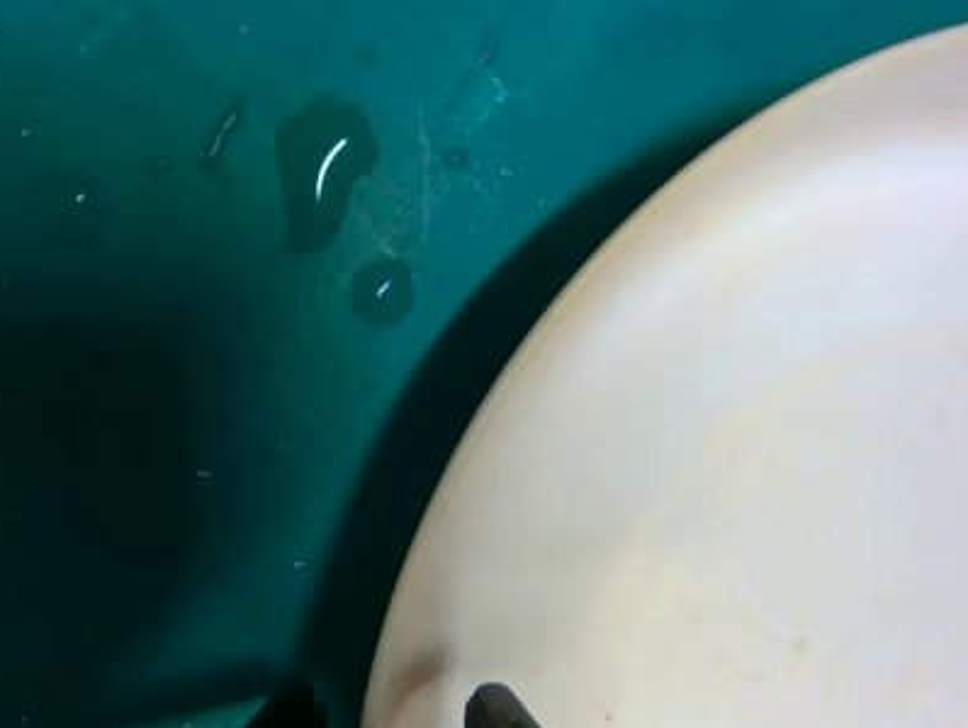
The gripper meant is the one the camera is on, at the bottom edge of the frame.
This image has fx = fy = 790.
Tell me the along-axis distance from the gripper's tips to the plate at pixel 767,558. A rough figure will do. approx. 2 centimetres
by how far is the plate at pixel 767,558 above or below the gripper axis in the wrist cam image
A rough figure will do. up: 1 centimetre
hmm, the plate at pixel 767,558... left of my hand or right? right
